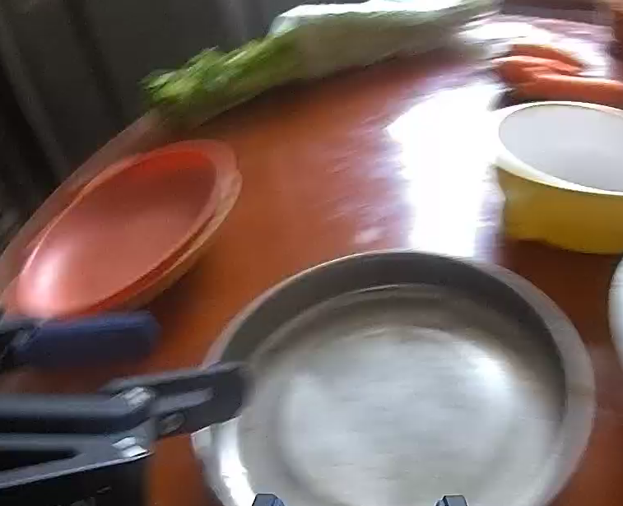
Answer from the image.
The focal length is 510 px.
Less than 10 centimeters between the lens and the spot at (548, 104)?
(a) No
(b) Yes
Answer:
a
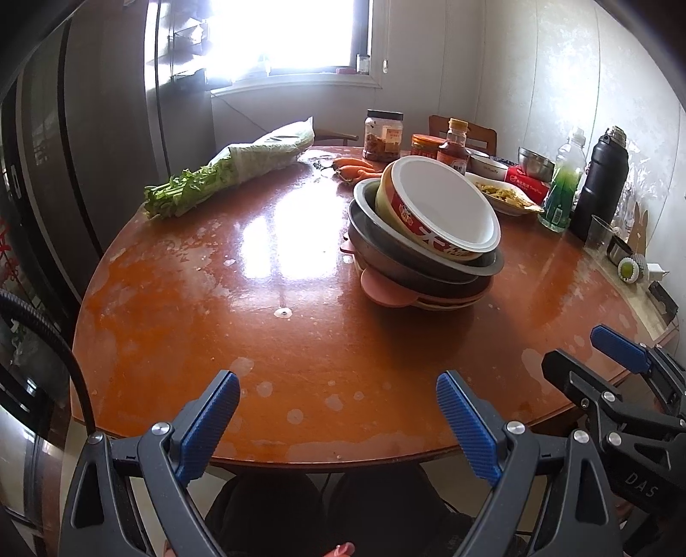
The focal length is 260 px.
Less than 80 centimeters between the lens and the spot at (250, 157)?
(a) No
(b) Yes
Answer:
b
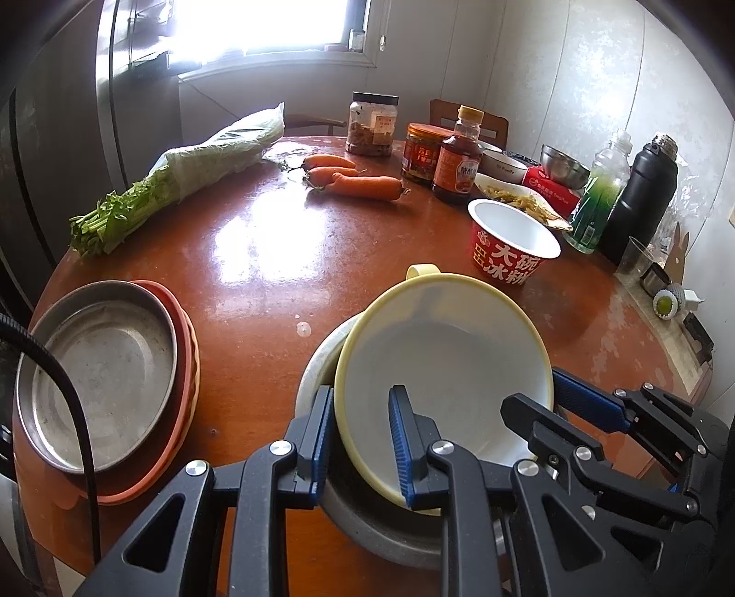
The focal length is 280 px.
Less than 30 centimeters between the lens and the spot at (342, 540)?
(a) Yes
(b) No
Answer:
a
